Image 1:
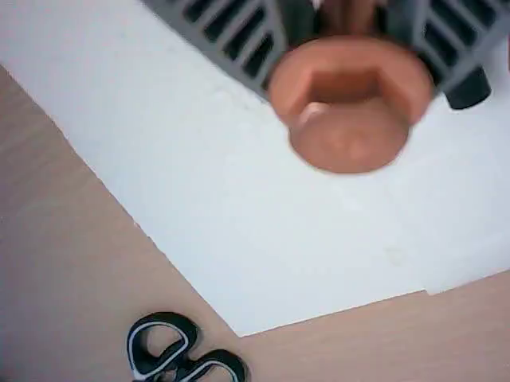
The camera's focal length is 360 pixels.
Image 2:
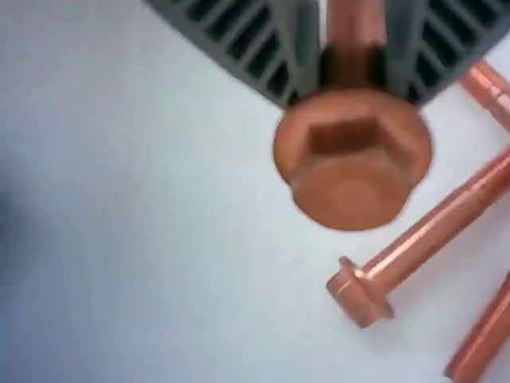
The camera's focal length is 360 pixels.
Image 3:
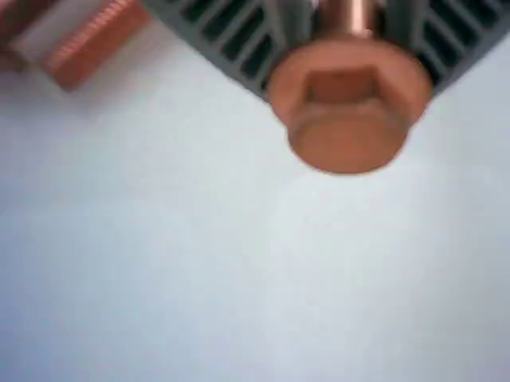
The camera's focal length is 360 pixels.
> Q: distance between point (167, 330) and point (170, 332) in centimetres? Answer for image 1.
0.3
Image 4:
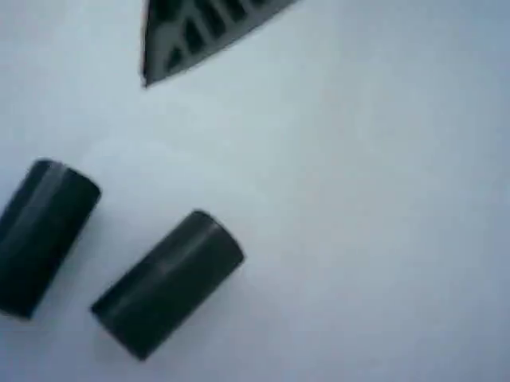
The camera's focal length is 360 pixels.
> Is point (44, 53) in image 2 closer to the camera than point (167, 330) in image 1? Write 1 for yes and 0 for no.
1
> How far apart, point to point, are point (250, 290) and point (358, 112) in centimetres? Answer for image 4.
13.1
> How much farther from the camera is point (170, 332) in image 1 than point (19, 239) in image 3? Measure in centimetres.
6.8
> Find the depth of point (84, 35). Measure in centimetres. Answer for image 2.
21.1
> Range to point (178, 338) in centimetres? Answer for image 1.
27.6
